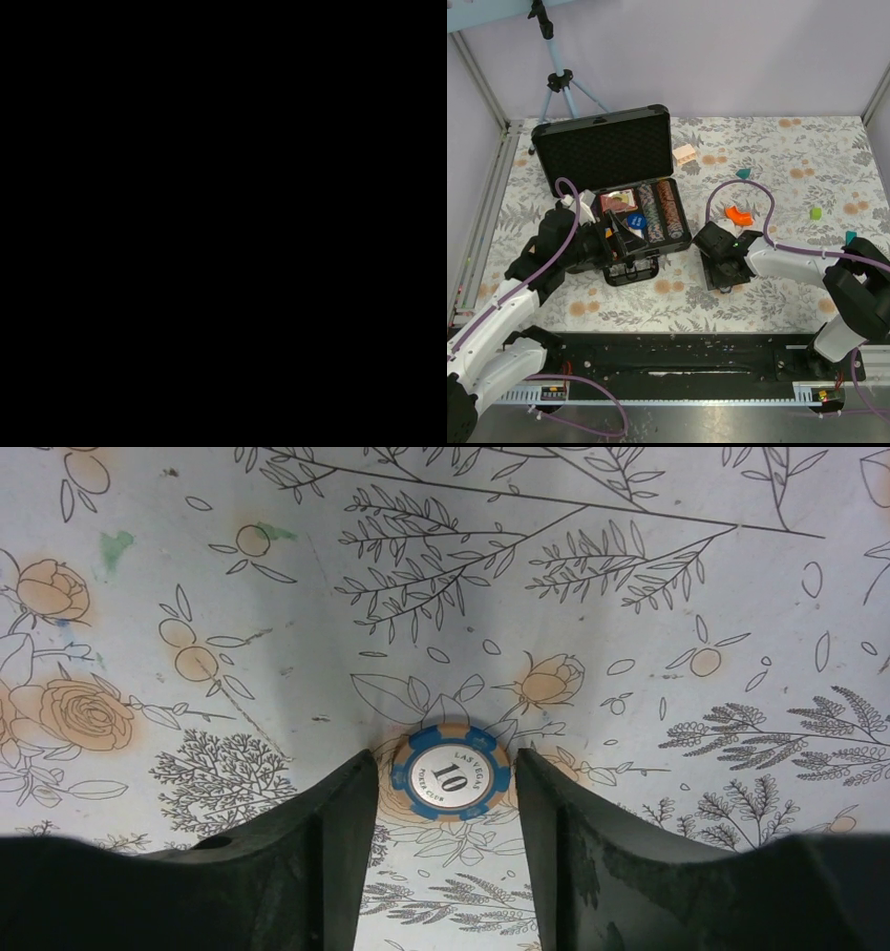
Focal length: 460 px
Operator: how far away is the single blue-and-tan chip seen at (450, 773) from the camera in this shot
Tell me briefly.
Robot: 15.0 cm, roughly.
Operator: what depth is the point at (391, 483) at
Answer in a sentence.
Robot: Its depth is about 11.0 cm.
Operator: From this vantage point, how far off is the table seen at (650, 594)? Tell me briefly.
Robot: Roughly 12.5 cm from the viewpoint.
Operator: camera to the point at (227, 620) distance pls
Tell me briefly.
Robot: About 12.6 cm.
